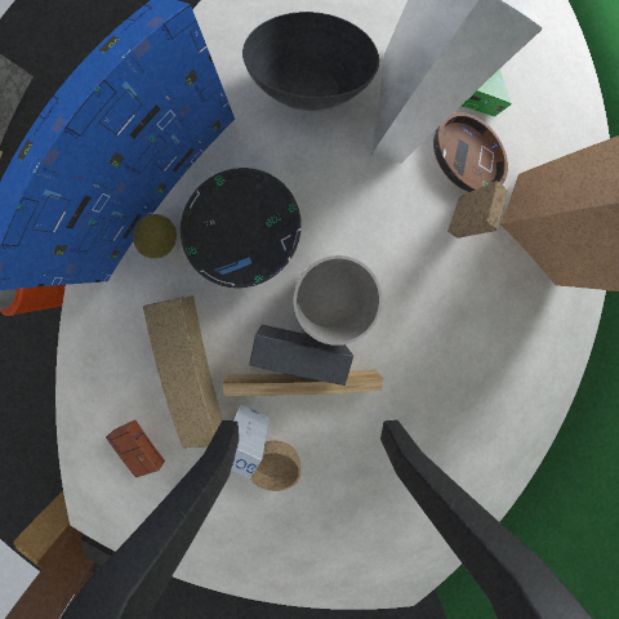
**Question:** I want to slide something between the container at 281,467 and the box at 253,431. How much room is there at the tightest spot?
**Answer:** Approximately 0.9 cm

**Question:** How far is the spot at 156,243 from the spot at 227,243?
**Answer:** Approximately 6.3 cm

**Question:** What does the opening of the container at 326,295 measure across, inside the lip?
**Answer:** Approximately 5.9 cm

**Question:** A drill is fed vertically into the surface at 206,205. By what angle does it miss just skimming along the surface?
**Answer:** Approximately 41 degrees

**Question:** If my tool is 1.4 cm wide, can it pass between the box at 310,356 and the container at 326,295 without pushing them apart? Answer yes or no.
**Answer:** No

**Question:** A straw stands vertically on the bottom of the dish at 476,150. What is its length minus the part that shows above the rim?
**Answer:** Approximately 1.4 cm

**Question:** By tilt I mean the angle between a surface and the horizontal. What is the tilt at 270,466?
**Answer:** Approximately 0 degrees

